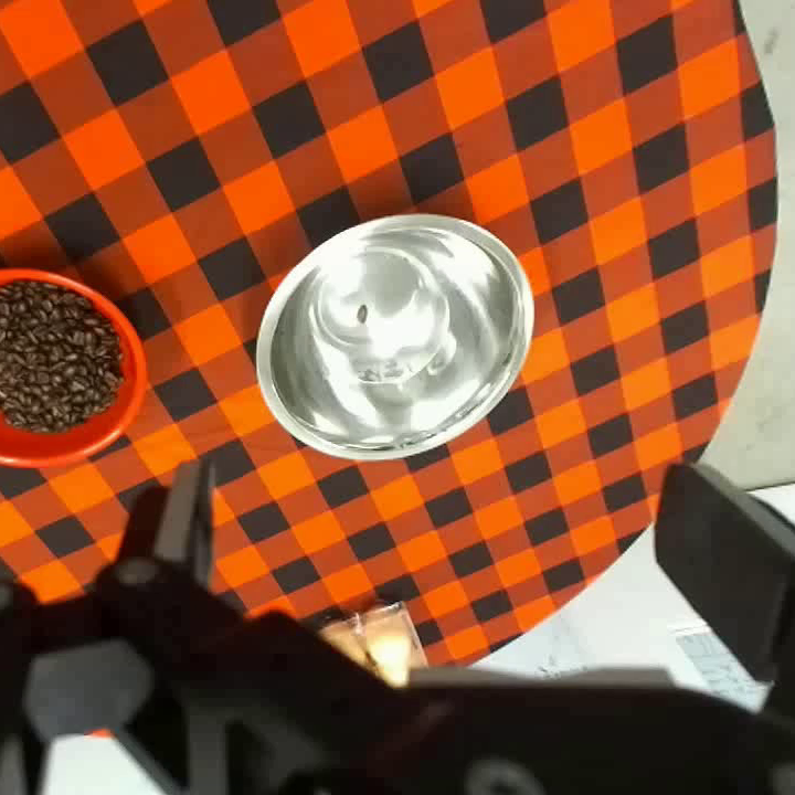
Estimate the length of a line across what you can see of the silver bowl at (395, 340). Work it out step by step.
Actual size: about 19.9 cm
Edges: (256, 372), (532, 303)
Size in the image = sqrt((532 - 256)^2 + (372 - 303)^2) = 284 px
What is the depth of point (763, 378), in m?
1.617
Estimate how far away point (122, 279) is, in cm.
58.9
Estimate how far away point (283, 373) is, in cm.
58.5
